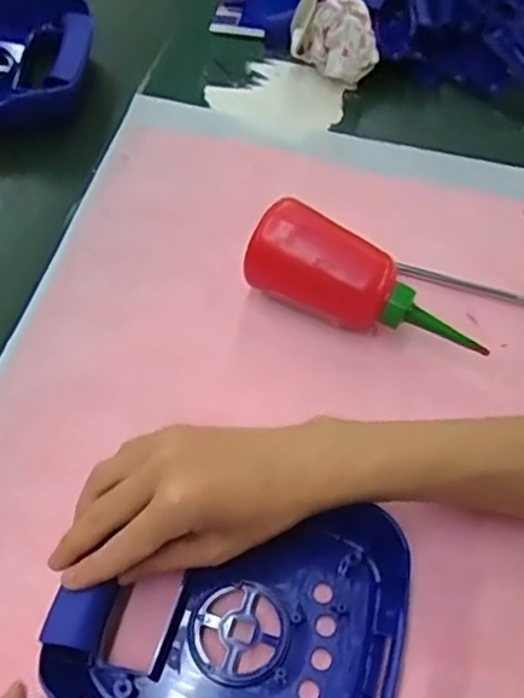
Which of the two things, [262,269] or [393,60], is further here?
[393,60]

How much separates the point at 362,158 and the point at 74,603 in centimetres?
42.5

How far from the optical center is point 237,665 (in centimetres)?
36.2

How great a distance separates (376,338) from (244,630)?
0.223 metres

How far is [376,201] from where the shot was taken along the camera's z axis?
54.5cm

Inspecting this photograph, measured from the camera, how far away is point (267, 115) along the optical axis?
0.610 metres

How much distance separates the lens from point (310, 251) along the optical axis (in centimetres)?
46.1

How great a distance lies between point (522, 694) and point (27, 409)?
1.139ft

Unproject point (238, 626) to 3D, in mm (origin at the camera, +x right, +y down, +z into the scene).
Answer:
(-13, 157, 375)

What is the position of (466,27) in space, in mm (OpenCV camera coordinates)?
(180, -282, 627)

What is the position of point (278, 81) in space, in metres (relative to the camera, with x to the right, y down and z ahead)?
(0.014, -0.238, 0.629)

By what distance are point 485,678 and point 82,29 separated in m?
0.596

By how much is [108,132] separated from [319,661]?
19.72 inches

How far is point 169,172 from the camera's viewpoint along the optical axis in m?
0.562

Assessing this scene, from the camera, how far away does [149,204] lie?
54.8cm

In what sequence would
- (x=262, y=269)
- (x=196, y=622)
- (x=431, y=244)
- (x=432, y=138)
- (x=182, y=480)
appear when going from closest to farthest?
(x=182, y=480)
(x=196, y=622)
(x=262, y=269)
(x=431, y=244)
(x=432, y=138)

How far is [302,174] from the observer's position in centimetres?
55.9

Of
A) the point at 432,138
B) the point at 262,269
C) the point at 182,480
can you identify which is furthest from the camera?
the point at 432,138

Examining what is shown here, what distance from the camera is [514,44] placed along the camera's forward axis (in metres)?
0.625

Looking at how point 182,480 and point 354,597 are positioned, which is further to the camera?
point 354,597

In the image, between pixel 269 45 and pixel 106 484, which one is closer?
pixel 106 484

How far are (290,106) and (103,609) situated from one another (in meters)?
0.451

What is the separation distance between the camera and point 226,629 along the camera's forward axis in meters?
0.372
